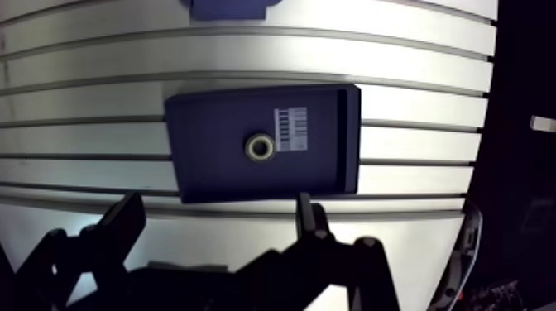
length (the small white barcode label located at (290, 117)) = 0.050 m
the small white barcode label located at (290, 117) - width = 0.036 m
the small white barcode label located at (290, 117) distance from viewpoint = 0.353 m
